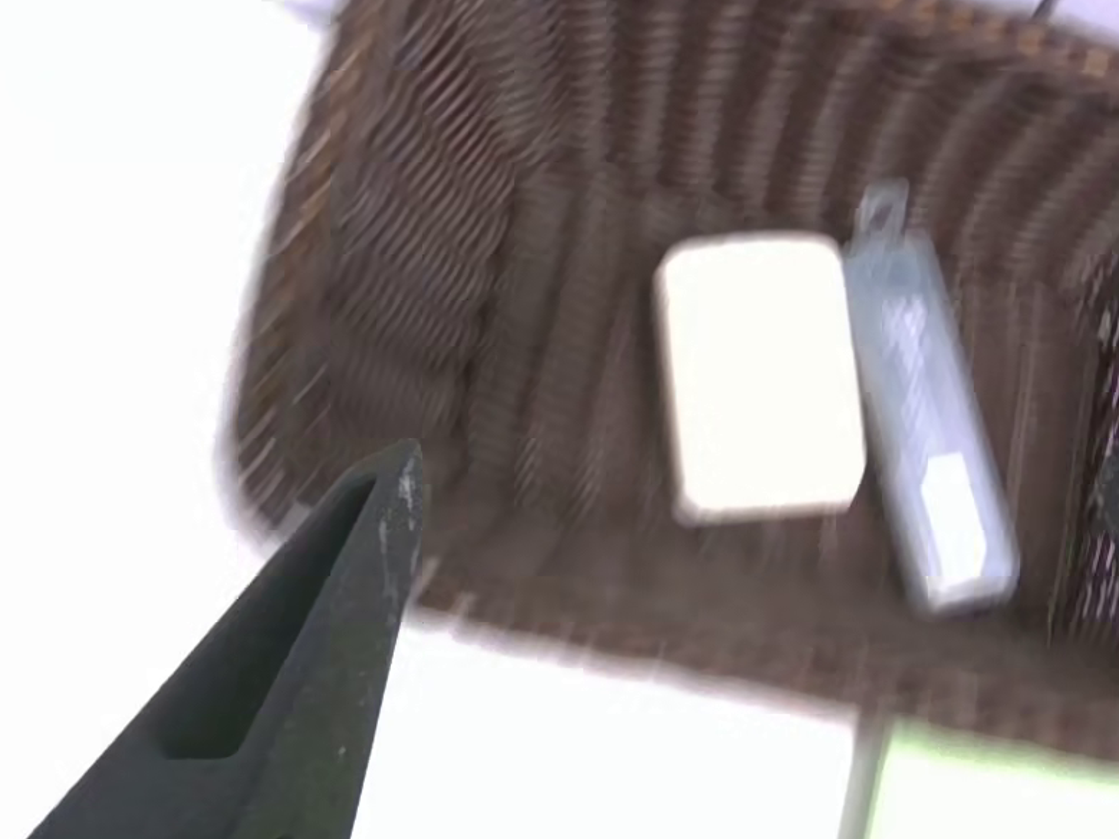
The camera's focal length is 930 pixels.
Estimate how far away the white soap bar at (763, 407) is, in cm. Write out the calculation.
Actual size ~ 9.8 cm
Edge pixels: (748, 235), (773, 517)
Size in the image = sqrt((773 - 748)**2 + (517 - 235)**2) = 283 px
Depth = focal length * actual size / size in the image = 930 * 9.8 / 283 = 32.2 cm
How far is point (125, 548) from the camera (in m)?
0.31
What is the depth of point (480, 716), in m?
0.32
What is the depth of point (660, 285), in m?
0.34
